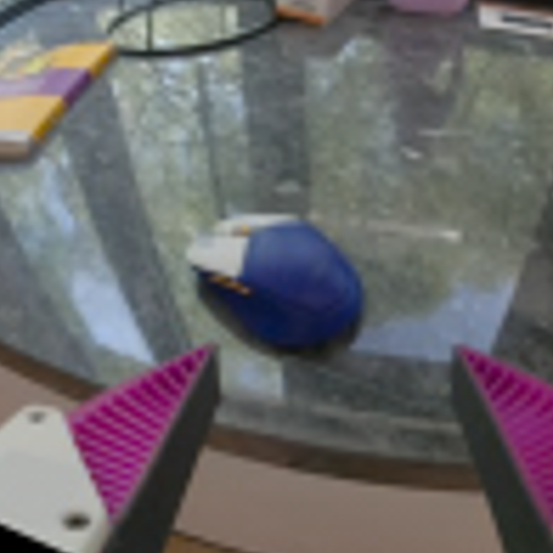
* **camera range to the spot at column 414, row 476:** 225 millimeters.
* **Euclidean the spot at column 132, row 194–the spot at column 538, row 454:** 341 millimeters.
* **true distance the spot at column 14, row 505 to the spot at column 414, row 476:** 198 millimeters.
* **the spot at column 87, row 19 camera range:** 708 millimeters.
* **the spot at column 36, row 217 vs the spot at column 538, row 454 farther:** The spot at column 36, row 217.
* **camera depth of the spot at column 19, row 459:** 86 millimeters.
* **deeper of the spot at column 132, row 194 and the spot at column 14, row 505:** The spot at column 132, row 194.
